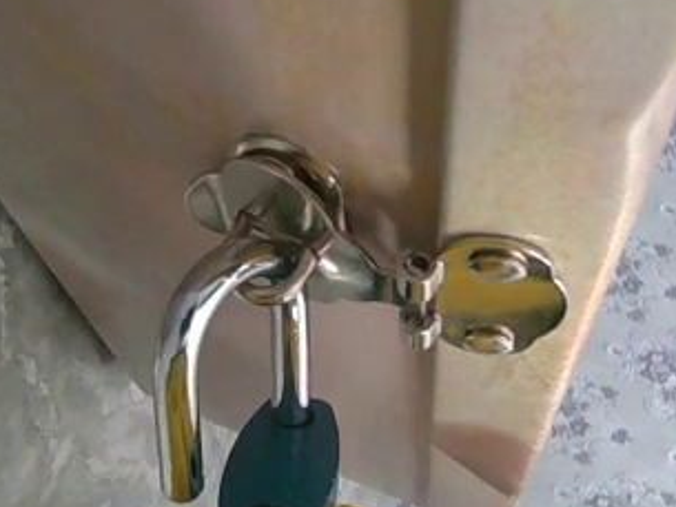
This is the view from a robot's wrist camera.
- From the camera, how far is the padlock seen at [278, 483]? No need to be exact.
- About 8 cm.
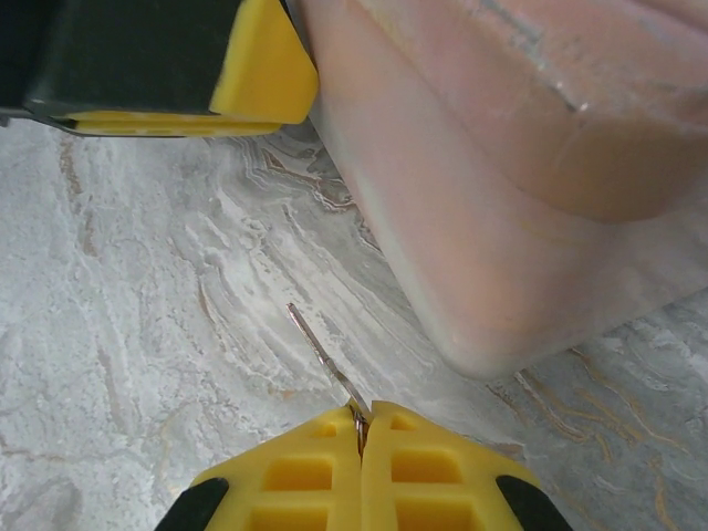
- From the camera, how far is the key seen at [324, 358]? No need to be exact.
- About 17 cm.
